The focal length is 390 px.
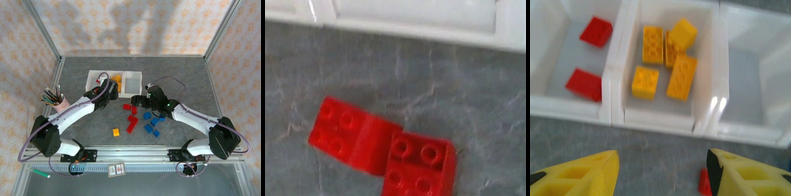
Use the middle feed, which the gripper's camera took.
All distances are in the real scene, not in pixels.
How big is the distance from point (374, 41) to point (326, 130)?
0.066 meters

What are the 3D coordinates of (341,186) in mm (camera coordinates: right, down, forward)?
(-34, 55, 242)

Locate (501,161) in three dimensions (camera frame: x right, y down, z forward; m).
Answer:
(0.053, 0.032, 0.208)

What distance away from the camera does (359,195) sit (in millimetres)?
237

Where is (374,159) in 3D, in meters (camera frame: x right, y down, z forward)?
(-0.013, 0.034, 0.222)

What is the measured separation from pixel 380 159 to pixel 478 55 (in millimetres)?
80

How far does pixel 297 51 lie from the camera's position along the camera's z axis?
0.907 feet

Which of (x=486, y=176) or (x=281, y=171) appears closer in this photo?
(x=486, y=176)

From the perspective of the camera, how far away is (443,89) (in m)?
0.226

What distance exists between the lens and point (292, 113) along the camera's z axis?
269 millimetres

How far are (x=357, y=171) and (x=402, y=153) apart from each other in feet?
0.156

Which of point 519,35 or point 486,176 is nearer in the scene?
point 519,35

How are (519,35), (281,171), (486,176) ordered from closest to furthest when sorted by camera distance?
(519,35) < (486,176) < (281,171)

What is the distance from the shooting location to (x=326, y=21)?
22.9 centimetres

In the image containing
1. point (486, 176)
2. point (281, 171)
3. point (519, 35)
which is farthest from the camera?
point (281, 171)

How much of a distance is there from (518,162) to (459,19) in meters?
0.077

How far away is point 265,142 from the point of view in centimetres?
27.4

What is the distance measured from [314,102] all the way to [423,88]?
0.256ft

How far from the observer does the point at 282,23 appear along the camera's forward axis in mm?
288

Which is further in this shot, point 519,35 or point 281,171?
point 281,171

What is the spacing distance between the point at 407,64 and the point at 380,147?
53mm

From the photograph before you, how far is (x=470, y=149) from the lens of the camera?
21.5 centimetres

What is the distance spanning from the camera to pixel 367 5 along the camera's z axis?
209 mm
